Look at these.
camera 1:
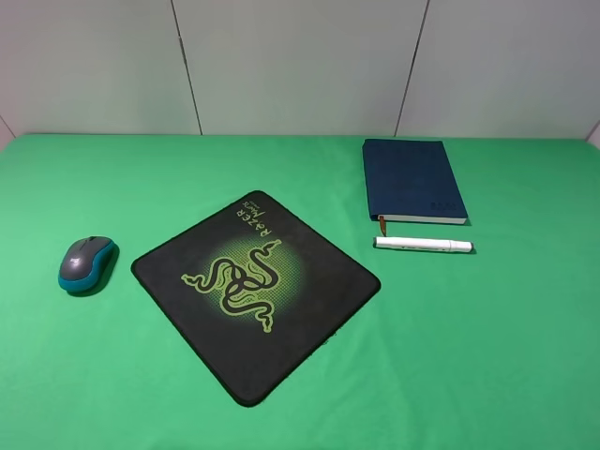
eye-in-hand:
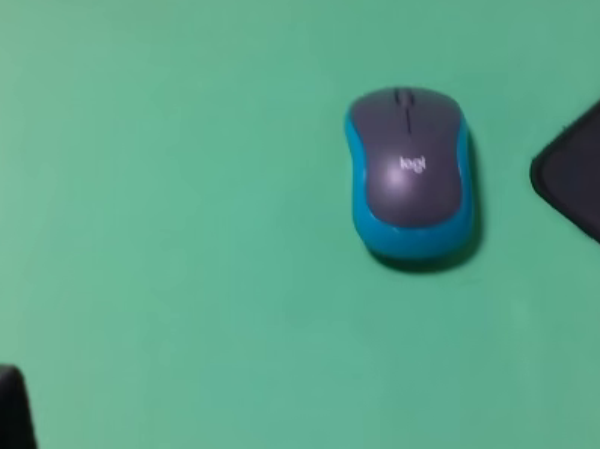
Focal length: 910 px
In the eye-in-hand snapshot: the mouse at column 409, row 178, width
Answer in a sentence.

From the image, the width of the mouse at column 409, row 178 is estimated at 5.5 cm.

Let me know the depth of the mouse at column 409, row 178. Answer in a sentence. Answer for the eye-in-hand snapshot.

The distance between the lens and the mouse at column 409, row 178 is 40.3 cm.

